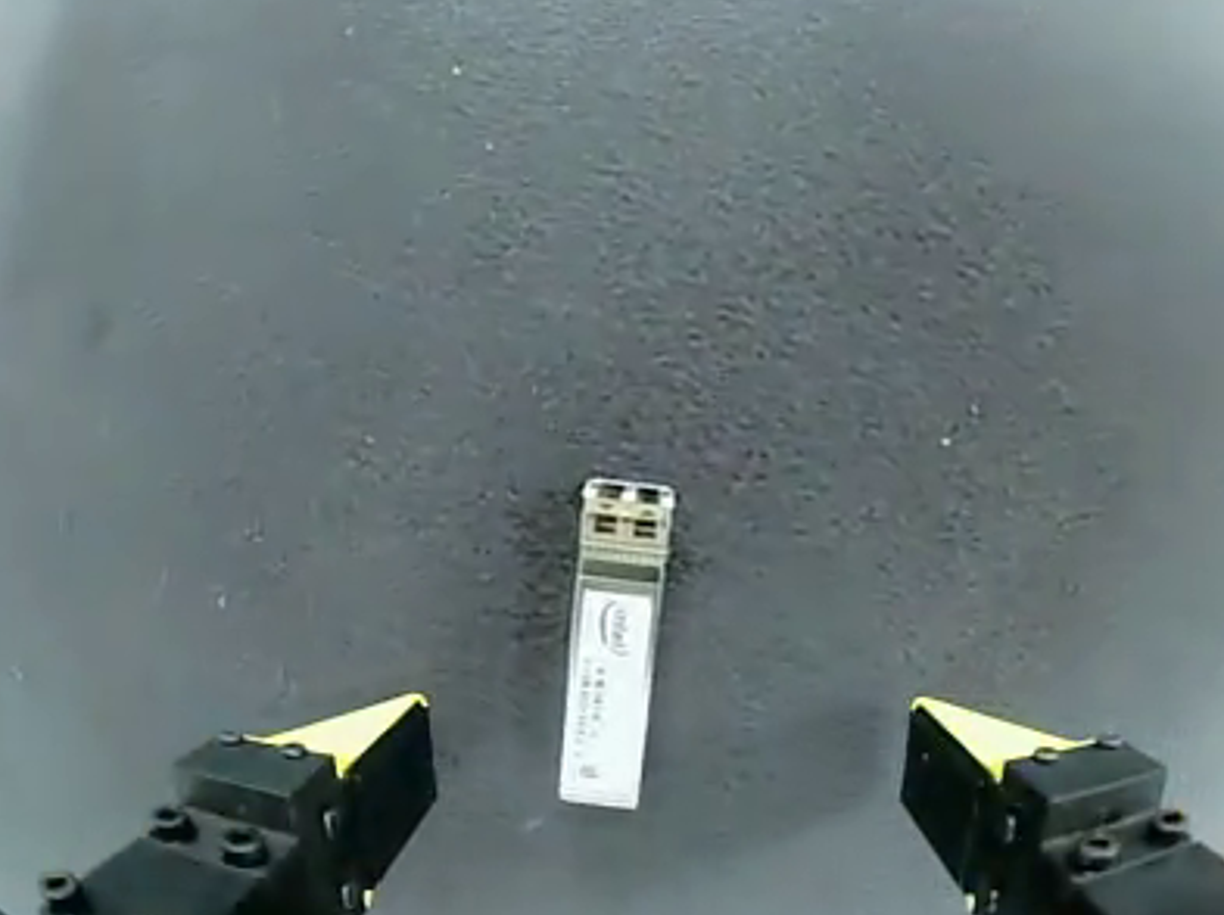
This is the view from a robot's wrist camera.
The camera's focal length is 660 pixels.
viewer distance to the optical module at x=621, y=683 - 99 mm
